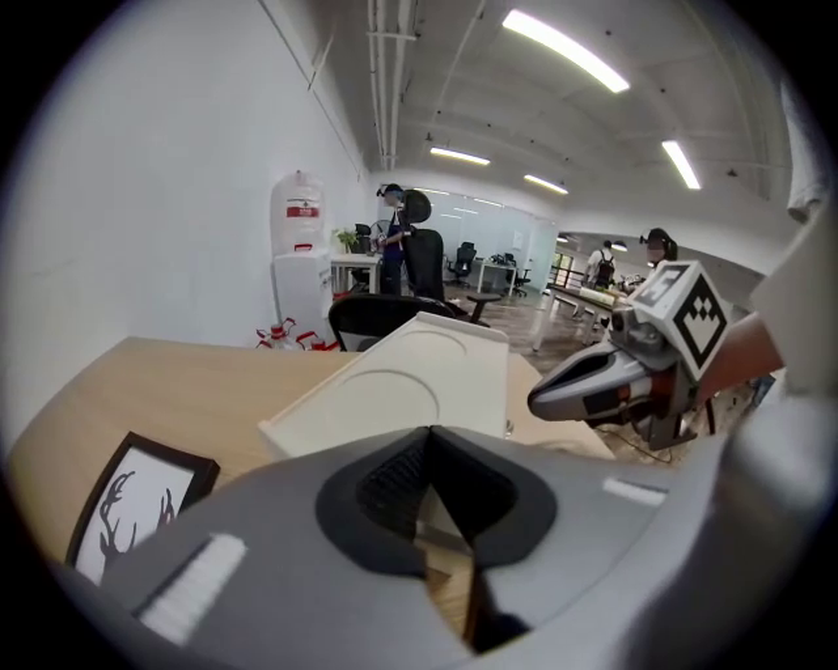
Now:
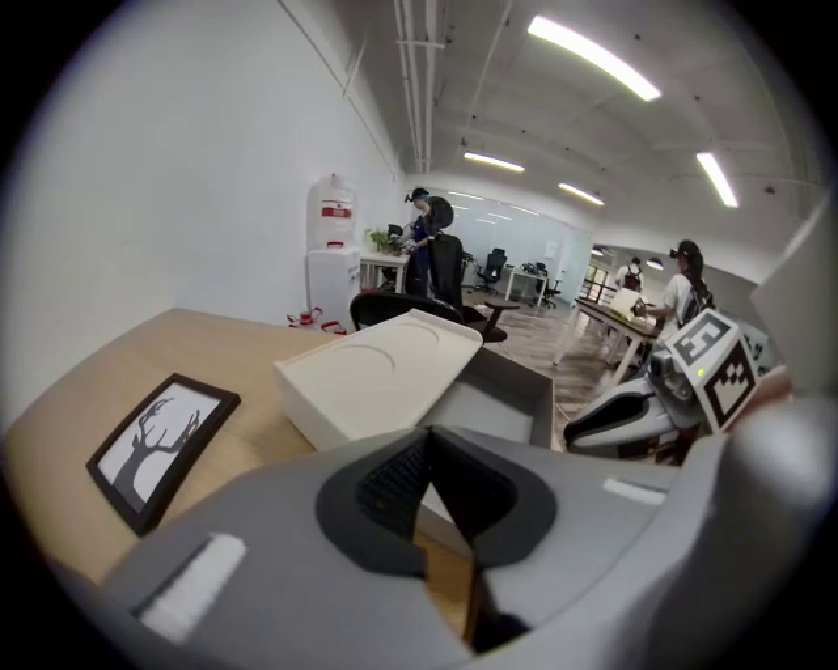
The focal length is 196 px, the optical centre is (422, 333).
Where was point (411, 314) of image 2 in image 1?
[420, 319]
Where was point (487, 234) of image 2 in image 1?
[455, 229]
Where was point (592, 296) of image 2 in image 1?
[559, 281]
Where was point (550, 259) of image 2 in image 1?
[518, 249]
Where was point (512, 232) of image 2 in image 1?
[479, 225]
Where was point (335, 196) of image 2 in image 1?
[301, 195]
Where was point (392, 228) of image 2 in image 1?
[359, 227]
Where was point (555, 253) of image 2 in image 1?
[523, 243]
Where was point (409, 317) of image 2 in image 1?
[418, 323]
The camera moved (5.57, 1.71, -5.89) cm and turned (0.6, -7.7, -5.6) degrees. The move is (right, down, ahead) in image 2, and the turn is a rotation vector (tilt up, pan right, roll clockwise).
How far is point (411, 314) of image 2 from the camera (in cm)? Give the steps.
Same point in image 1: (420, 319)
Lens distortion: small
Corrected for the turn = (420, 319) rotated by (-0.6, 7.7, 5.6) degrees = (448, 322)
Shift in x = 448 - 411 = 37 px
Pixels from centre = 448 - 422 = 26 px
Depth = (focal length · move right - pixels from centre · move ahead) / shift = (196 · 5.57 - 26 · (-5.89)) / 37 = (1091.72 - (-153.14)) / 37 = 1244.86 / 37 = 33.6 cm
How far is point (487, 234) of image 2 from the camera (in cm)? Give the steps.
Same point in image 1: (455, 229)
Lens distortion: too large to triangulate
Estimated depth ≈ 429.4 cm
